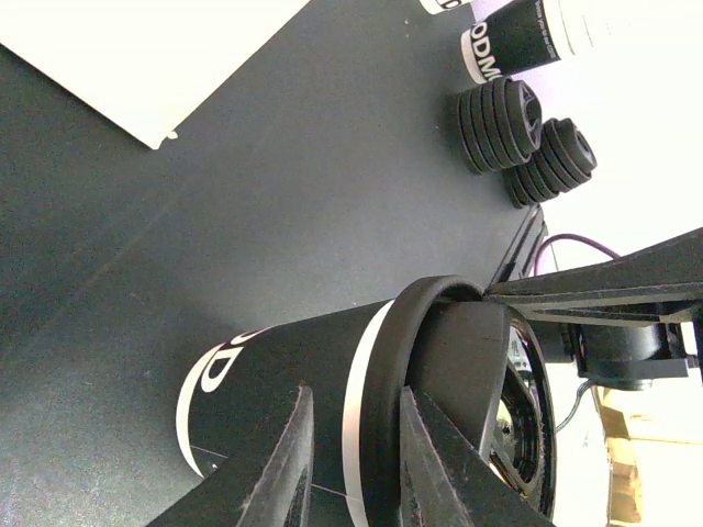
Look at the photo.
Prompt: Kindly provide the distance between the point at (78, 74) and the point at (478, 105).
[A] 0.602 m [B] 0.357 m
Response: B

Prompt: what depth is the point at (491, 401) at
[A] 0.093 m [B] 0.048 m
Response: A

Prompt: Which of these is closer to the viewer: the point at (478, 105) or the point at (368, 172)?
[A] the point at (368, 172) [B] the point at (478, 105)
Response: A

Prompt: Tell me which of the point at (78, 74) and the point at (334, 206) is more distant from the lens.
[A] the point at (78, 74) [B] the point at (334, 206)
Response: B

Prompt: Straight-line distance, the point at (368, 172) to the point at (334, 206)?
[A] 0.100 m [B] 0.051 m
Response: B

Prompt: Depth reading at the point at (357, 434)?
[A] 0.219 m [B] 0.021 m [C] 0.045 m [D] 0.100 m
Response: D

